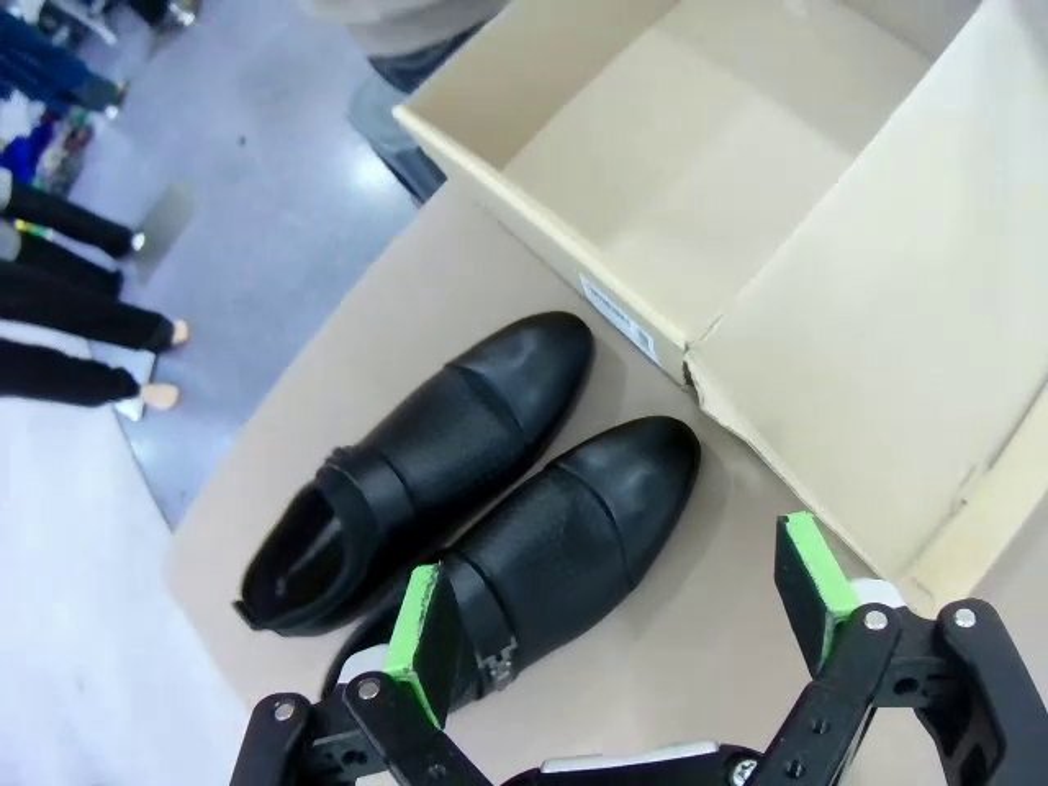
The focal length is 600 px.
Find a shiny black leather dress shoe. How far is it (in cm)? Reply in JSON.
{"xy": [380, 506], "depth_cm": 30.7}
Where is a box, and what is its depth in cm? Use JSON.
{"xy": [765, 131], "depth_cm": 35.6}
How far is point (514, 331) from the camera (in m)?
0.36
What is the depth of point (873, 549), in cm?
29.2
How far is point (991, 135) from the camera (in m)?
0.23
